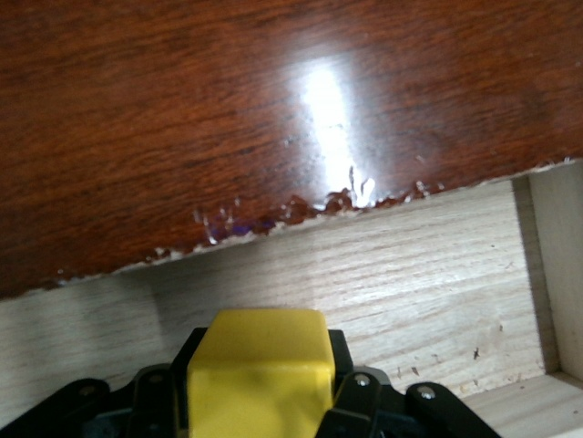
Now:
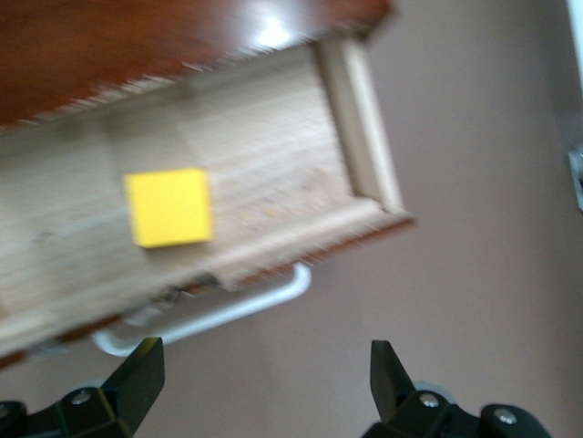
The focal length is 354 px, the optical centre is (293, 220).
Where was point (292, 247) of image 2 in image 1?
out of view
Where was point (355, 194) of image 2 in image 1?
[552, 370]
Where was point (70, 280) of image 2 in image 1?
out of view
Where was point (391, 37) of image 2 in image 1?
hidden
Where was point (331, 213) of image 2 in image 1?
[533, 415]
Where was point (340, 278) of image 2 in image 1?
out of view
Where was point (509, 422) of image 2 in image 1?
on the gripper
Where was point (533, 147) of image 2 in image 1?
out of view
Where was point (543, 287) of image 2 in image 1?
out of view
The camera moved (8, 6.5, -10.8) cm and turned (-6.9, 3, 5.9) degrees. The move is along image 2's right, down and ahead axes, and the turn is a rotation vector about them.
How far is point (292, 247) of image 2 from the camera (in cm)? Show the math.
Same point in image 1: out of view, so can't triangulate
Depth ~ 25.5 cm
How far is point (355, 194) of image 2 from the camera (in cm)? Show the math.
Same point in image 1: (552, 370)
Lens distortion: small
With the camera's turn undone = (552, 370) rotated by (6.9, -3, -5.9) degrees = (527, 294)
Disparity in x = 527 - 355 = 172 px
Pixels from centre = 527 - 293 = 234 px
Depth = (focal length * move right - pixels from centre * move ahead) / disparity = (354 * 8 - 234 * (-10.8)) / 172 = (2832 - (-2527.2)) / 172 = 5359.2 / 172 = 31.2 cm
